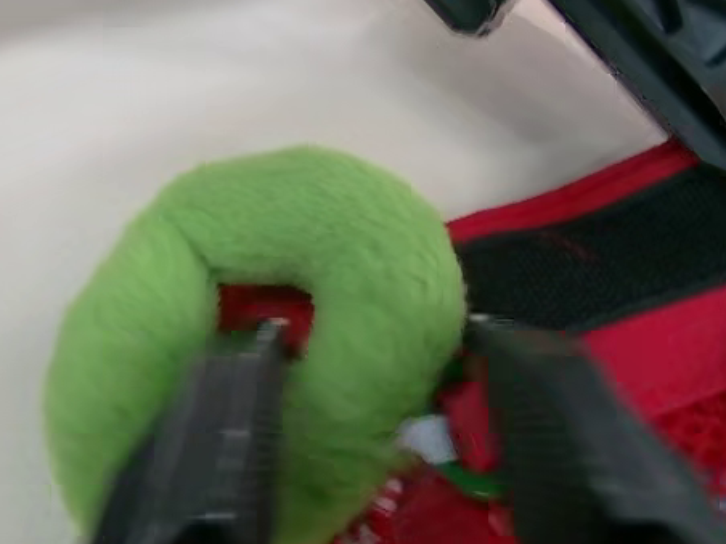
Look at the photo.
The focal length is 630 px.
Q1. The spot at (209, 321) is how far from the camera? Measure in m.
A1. about 0.096 metres

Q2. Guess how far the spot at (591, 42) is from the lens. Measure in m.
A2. about 0.122 metres

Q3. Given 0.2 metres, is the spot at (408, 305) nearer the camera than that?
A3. yes

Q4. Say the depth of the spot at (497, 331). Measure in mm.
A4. about 86 millimetres

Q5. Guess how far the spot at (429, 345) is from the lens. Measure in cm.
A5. about 9.4 centimetres

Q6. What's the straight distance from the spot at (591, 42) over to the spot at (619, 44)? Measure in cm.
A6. about 0.5 centimetres

